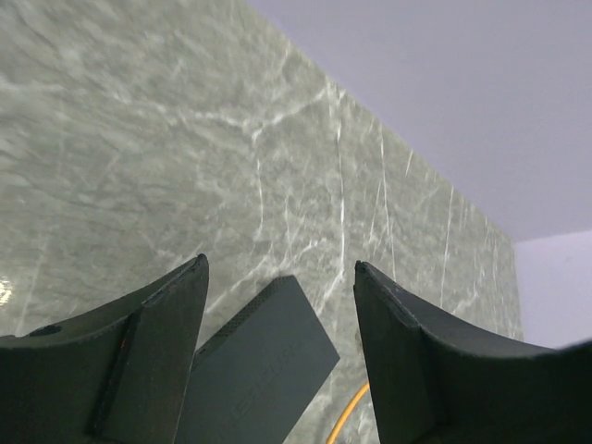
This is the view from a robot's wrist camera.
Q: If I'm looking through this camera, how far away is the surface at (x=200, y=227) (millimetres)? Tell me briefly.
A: Roughly 308 mm.
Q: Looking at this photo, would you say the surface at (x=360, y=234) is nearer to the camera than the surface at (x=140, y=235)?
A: No.
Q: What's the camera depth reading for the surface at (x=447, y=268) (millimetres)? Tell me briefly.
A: 611 mm.
